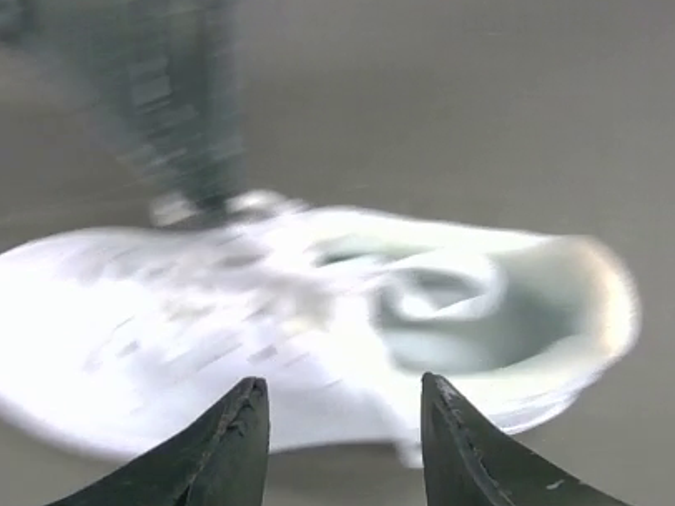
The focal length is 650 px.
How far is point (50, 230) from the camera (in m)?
0.34
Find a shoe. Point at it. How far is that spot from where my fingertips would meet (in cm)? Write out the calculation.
Where the fingertips would meet: pixel (341, 392), depth ≈ 14.9 cm
Shoe: pixel (98, 340), depth ≈ 25.1 cm
Forward = object depth − fingertip depth = 25.1 − 14.9 = 10.2 cm
Right of the fingertips ≈ -9.3 cm
Down from the fingertips ≈ -0.7 cm
Distance = √(forward² + right² + down²) = √(10.2² + (-9.3)² + (-0.7)²) = 13.8 cm
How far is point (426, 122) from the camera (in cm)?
34.5
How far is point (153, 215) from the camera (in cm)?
34.0
